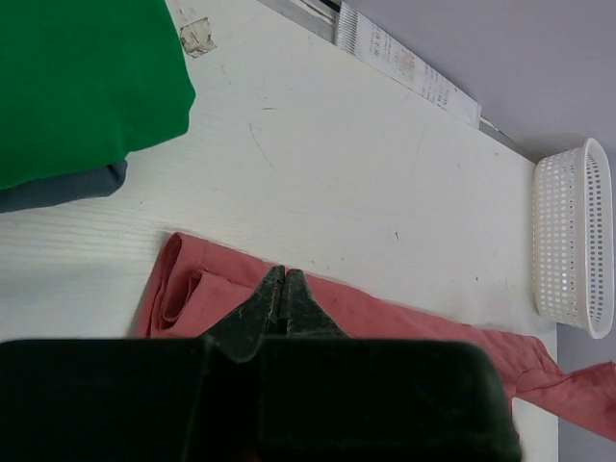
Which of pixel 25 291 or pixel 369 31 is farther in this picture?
pixel 369 31

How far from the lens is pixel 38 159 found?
0.511 ft

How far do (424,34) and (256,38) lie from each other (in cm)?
23.4

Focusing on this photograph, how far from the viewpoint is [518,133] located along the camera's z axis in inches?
26.28

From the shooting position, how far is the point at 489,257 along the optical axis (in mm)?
565

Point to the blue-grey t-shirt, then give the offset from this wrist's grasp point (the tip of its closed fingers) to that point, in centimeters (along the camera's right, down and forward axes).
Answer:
(58, 188), offset (-11.0, -3.9, 2.8)

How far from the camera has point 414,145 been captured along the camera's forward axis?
0.435 metres

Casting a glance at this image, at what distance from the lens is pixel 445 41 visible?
43.5 cm

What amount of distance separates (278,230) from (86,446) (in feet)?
0.889

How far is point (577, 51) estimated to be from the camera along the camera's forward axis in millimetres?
436

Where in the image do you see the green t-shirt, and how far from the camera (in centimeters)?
(77, 87), 15.8 centimeters

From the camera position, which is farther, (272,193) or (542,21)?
(542,21)

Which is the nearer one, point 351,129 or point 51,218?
point 51,218

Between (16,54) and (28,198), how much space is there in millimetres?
62

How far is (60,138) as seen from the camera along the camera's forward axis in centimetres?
15.7

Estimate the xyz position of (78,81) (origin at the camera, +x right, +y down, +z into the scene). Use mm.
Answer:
(-94, -65, 158)

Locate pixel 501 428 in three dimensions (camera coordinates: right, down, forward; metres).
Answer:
(0.016, 0.015, 0.030)

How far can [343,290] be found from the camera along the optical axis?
0.335 m

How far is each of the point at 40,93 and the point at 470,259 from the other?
1.681ft
